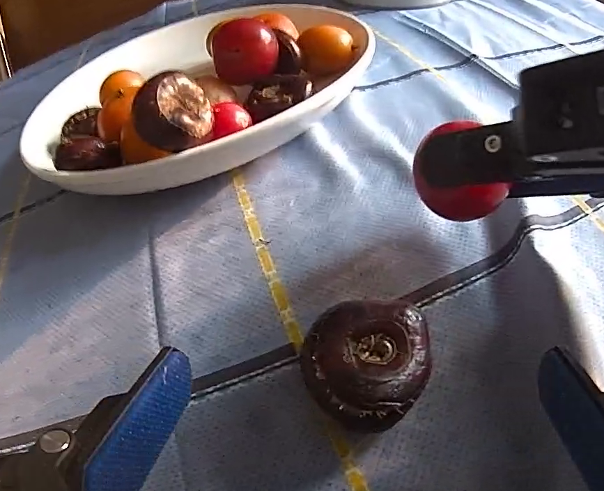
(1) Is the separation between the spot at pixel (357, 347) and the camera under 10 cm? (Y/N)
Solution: N
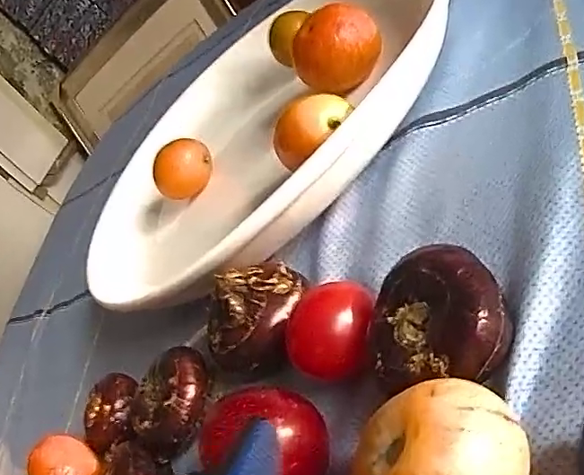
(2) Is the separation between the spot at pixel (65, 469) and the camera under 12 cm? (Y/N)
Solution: N
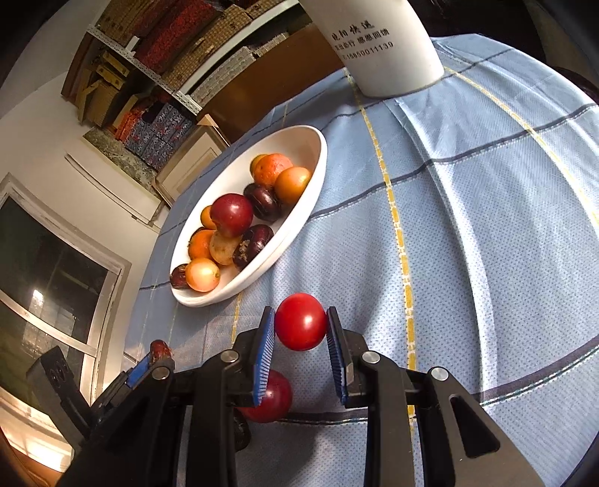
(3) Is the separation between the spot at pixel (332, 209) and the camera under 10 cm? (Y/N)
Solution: N
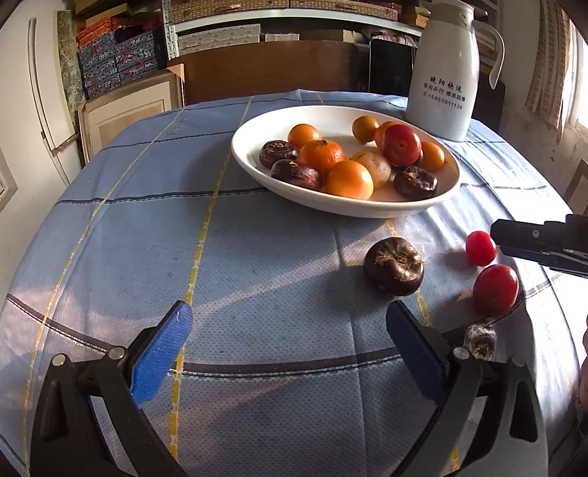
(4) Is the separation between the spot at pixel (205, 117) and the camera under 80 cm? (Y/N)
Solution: Y
